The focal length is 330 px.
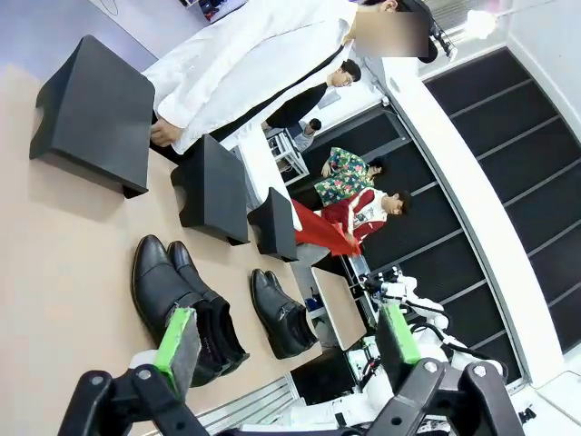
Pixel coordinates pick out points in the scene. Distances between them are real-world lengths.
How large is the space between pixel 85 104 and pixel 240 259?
2.024 feet

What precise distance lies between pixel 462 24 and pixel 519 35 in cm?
116.0

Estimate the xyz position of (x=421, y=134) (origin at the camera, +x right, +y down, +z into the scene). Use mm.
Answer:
(2040, -1365, 4711)

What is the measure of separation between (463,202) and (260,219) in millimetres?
3998

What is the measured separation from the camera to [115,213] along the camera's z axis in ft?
1.752

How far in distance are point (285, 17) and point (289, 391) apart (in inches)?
47.49

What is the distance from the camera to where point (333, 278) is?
2515mm

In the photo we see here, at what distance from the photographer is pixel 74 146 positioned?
0.394 m

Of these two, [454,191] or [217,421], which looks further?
[454,191]

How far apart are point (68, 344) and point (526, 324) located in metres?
4.730

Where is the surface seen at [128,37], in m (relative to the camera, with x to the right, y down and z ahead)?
(-1.298, -1.487, 2.128)

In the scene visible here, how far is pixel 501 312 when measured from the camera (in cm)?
376.2

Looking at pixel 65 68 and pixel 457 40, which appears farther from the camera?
pixel 457 40

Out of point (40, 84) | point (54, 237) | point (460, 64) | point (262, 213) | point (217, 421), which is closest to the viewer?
point (54, 237)

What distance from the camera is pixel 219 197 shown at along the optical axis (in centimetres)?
79.0

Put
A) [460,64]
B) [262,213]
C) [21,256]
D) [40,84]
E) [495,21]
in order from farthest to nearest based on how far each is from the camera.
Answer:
[460,64], [495,21], [262,213], [40,84], [21,256]

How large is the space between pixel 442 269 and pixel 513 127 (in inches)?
95.20

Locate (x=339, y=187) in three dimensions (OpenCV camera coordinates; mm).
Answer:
(473, -342, 3145)

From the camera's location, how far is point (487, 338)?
380.0 centimetres

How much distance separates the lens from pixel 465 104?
4413mm

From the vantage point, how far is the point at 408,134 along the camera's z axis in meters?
5.012

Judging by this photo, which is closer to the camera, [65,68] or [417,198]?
[65,68]

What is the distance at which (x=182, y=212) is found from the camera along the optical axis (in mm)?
746
